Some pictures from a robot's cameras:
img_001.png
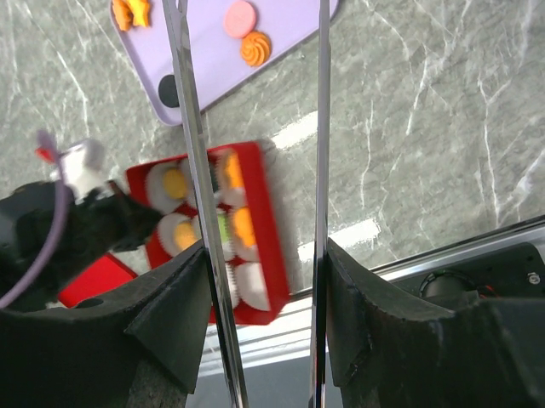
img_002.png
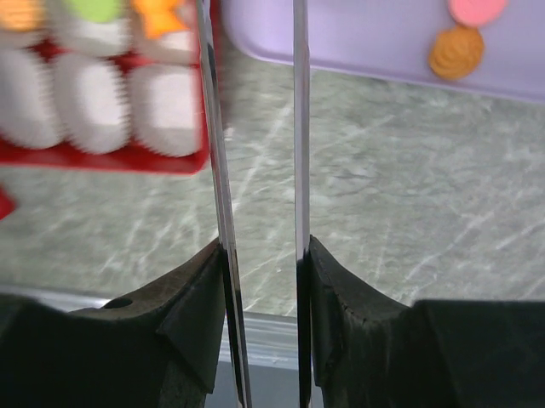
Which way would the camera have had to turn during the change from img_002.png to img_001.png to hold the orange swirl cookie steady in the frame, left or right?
Left
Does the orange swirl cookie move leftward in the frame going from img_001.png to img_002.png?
No
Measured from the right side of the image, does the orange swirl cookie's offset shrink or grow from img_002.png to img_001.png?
Grow
